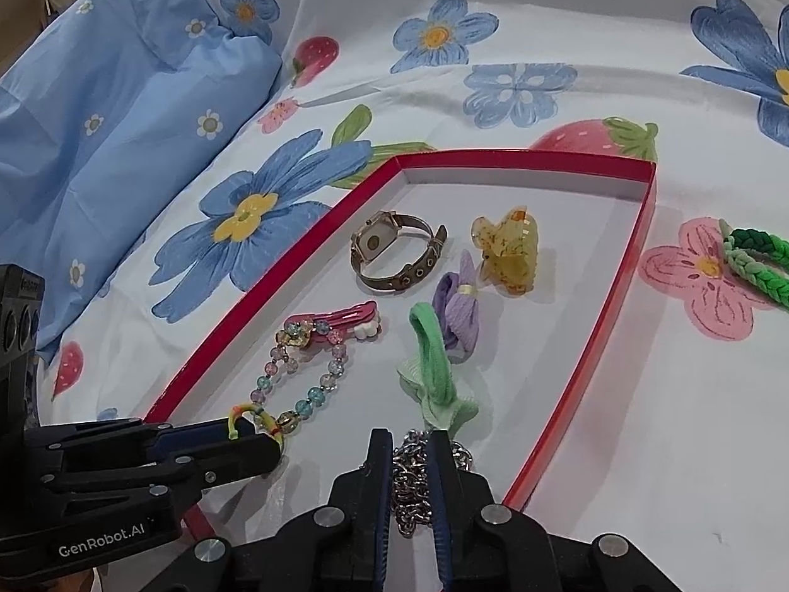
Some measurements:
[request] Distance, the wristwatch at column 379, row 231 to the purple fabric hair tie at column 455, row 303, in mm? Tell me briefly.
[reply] About 107 mm.
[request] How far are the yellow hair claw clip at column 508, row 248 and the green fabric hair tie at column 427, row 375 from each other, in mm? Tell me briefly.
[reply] They're about 76 mm apart.
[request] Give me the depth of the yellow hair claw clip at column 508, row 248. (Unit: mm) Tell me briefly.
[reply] 180 mm.
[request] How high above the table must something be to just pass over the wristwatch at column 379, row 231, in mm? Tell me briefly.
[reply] Its top is 16 mm up.
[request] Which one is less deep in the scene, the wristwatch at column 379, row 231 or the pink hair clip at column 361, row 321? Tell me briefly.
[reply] Looks like the pink hair clip.
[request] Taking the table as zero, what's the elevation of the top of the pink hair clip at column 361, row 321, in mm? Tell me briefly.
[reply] Its top is 17 mm up.
